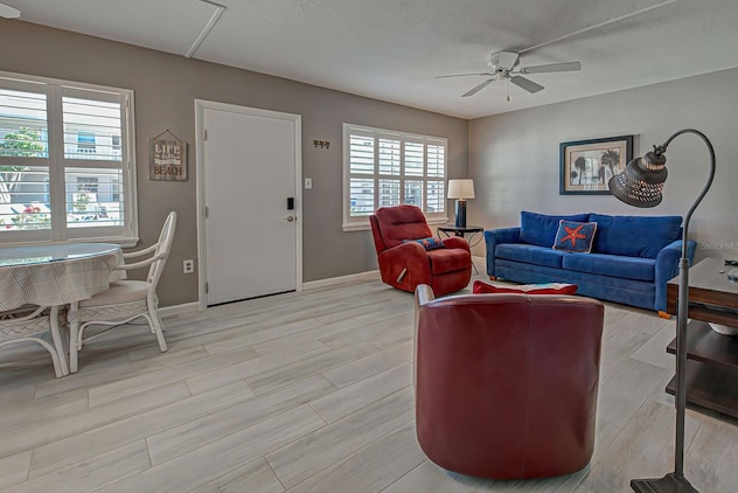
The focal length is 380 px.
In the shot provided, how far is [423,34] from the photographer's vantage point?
2.97 metres

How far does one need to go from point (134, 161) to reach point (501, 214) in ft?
16.1

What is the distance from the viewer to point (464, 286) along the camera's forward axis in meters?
4.45

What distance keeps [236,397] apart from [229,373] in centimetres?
32

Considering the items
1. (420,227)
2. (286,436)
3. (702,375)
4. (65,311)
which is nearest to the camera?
(286,436)

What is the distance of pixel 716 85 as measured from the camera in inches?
152

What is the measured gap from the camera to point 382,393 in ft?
7.14

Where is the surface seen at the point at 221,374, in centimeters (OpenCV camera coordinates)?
(-93, 80, 240)

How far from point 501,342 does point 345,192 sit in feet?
12.0

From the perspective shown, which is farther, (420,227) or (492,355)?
(420,227)

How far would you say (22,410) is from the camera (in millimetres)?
1988

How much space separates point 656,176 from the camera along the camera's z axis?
1379 millimetres

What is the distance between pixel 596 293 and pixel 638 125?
2.11m

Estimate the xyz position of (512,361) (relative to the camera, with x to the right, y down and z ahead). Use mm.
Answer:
(504, 405, 1341)

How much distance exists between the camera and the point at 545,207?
5.38 meters

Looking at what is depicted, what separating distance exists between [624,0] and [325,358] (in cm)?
307

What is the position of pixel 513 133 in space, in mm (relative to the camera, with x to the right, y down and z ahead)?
(2151, -1680, 5666)

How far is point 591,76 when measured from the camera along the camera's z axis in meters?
4.00

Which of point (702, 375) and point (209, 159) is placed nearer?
point (702, 375)

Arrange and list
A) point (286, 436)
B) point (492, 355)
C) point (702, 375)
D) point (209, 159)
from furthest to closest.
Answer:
point (209, 159)
point (702, 375)
point (286, 436)
point (492, 355)

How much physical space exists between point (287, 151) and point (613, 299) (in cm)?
371

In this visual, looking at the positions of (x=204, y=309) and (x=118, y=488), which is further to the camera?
(x=204, y=309)

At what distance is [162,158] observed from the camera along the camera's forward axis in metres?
3.42
